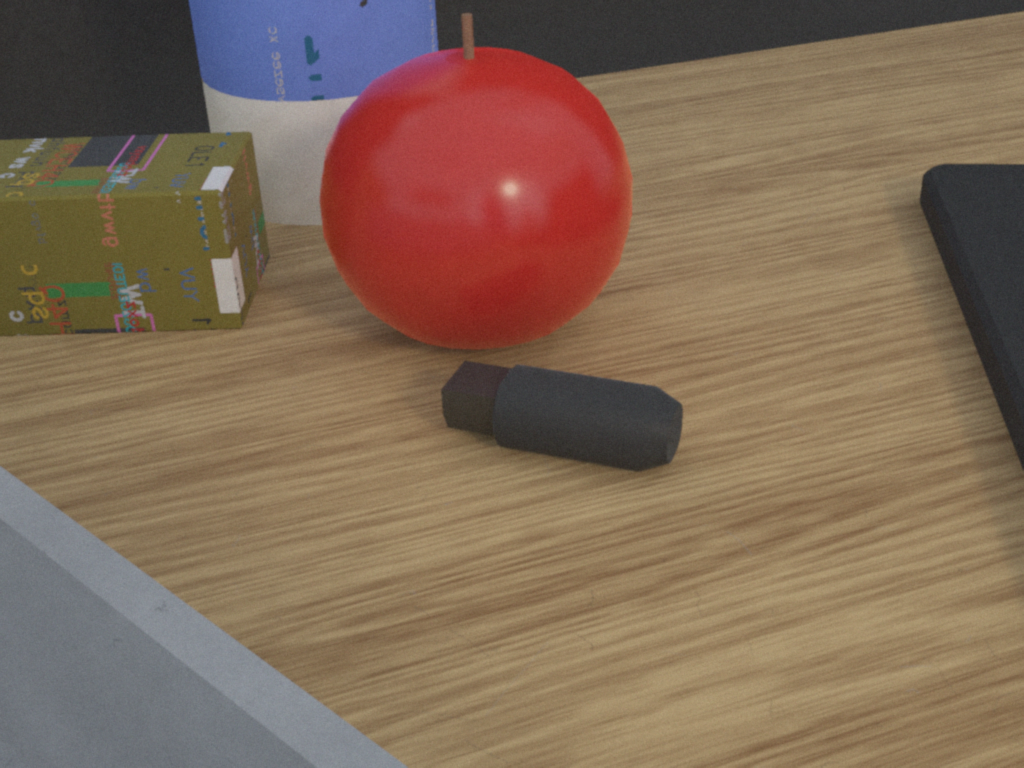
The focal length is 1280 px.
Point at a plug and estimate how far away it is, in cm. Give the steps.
Location: (565, 414)
Endpoints: (441, 394), (680, 434)
Size in the image = sqrt((680 - 441)**2 + (434 - 394)**2) = 242 px
Physical size ~ 5.4 cm
Distance from the camera = focal length * physical size / size in the image = 1280 * 5.4 / 242 = 28.6 cm
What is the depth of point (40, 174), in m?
0.34
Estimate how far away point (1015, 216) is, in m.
0.36
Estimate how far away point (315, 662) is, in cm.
23.1
